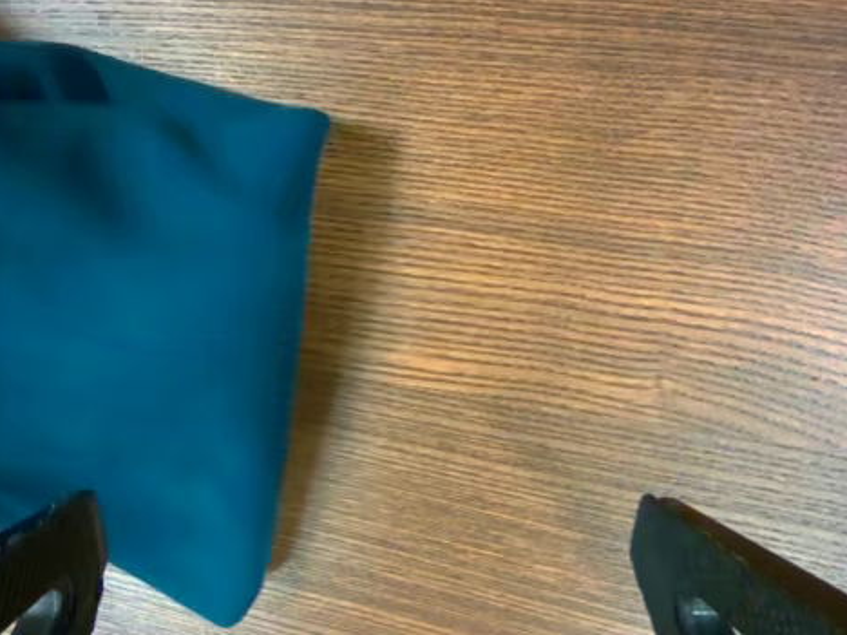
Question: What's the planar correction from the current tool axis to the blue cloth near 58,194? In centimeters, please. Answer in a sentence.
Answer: Relative to where the gripper currently aims, the blue cloth near 58,194 lies 10.6 cm to the left and 2.6 cm up.

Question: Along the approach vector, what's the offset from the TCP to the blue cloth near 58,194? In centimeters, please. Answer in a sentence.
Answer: Along where the gripper points, the separation between its tips and the blue cloth near 58,194 is 11.6 cm.

